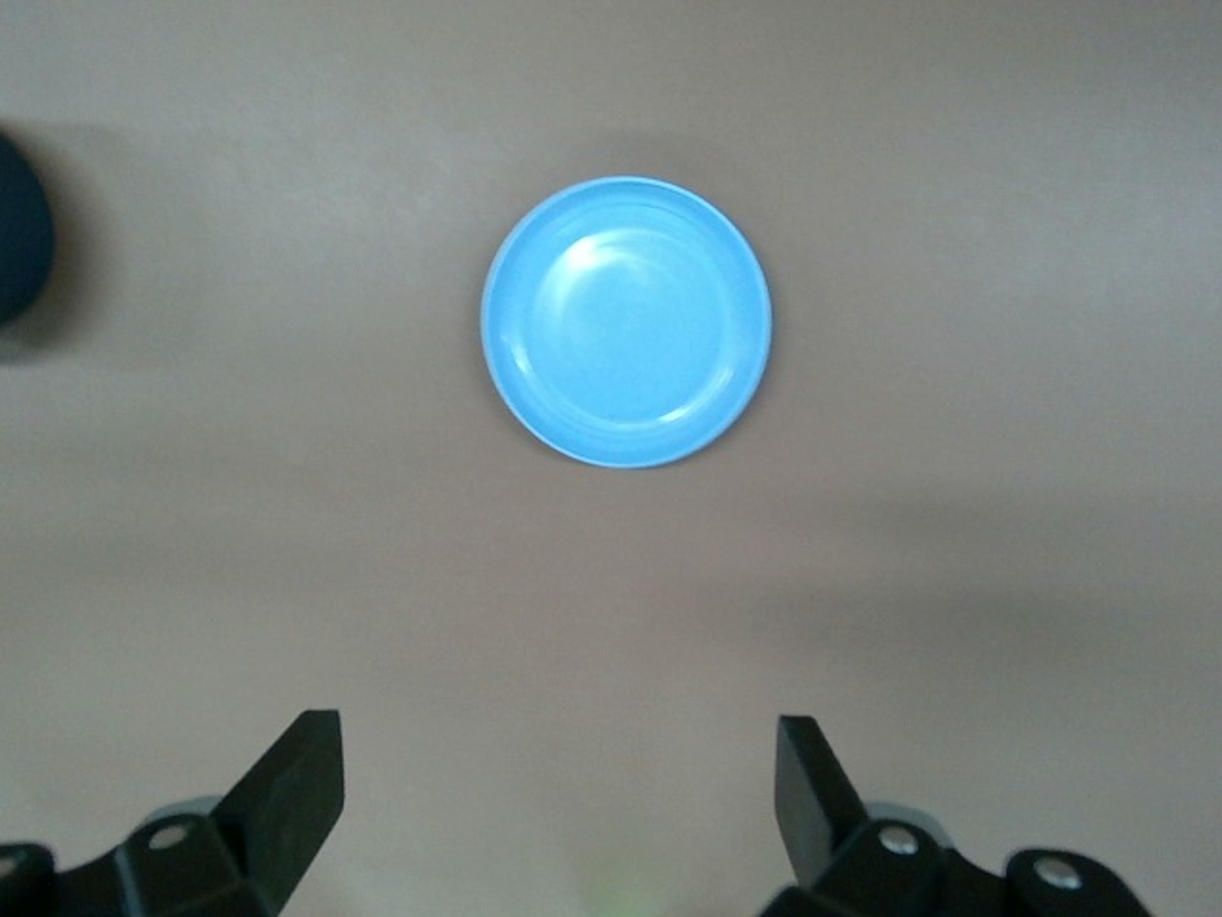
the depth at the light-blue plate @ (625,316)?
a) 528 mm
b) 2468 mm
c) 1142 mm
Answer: a
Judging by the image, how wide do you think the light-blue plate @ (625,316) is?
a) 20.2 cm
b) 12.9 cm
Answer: a
